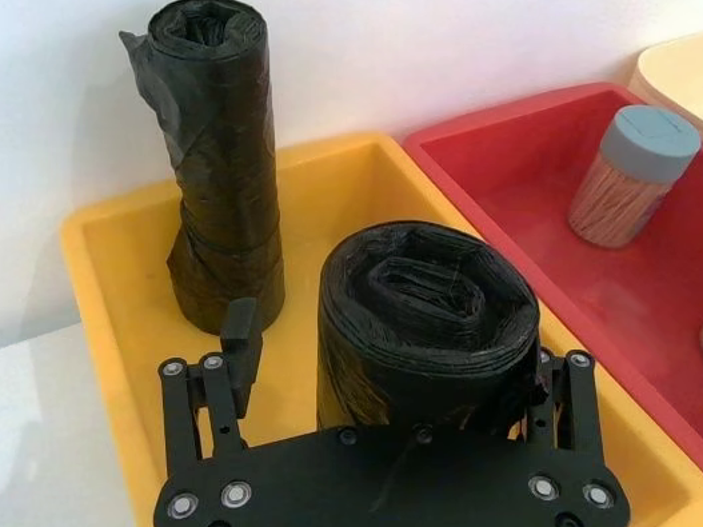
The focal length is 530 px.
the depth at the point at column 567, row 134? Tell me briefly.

I'd estimate 0.376 m.

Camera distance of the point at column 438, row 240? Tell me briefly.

Roughly 0.143 m from the viewpoint.

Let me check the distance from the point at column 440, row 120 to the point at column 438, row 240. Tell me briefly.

I get 0.213 m.

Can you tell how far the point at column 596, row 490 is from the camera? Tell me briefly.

0.104 m from the camera.

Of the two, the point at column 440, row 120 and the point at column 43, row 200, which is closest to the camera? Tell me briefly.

The point at column 43, row 200 is closest.

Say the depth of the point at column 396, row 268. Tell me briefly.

It's roughly 0.140 m from the lens.

